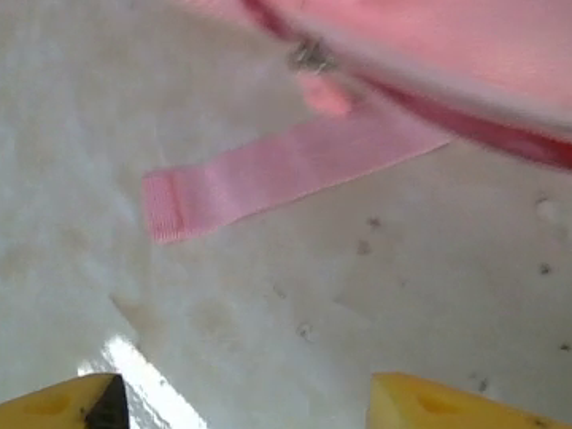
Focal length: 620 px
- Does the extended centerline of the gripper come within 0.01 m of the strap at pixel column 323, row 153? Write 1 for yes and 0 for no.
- 0
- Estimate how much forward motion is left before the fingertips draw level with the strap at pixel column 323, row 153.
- For the fingertips to be even with the strap at pixel column 323, row 153, the arm must advance 4.8 in.
